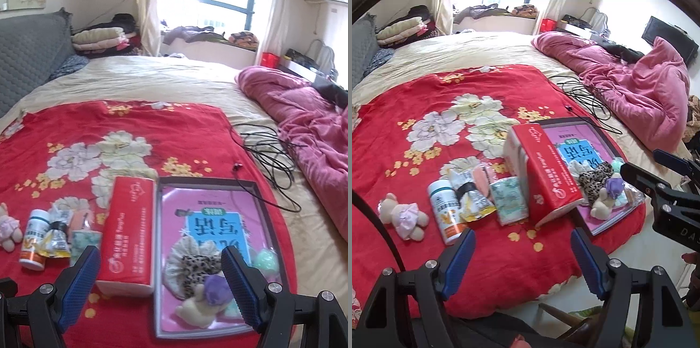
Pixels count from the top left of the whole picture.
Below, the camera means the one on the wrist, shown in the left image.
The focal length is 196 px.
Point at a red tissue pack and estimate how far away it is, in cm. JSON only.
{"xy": [129, 233], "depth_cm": 26.1}
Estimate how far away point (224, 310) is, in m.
0.242
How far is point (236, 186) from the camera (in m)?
0.424
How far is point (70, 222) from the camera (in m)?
0.336
